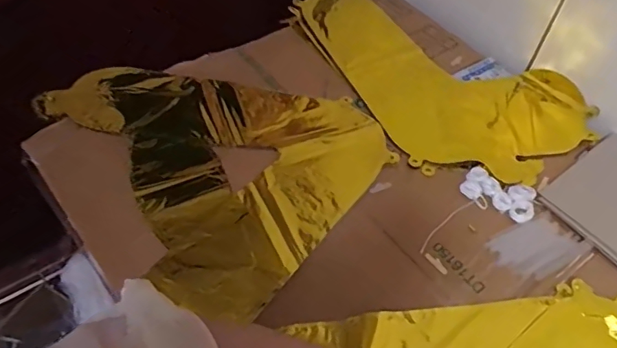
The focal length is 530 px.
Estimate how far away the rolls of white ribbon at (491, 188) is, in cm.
58.6
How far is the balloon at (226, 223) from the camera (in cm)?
60.1
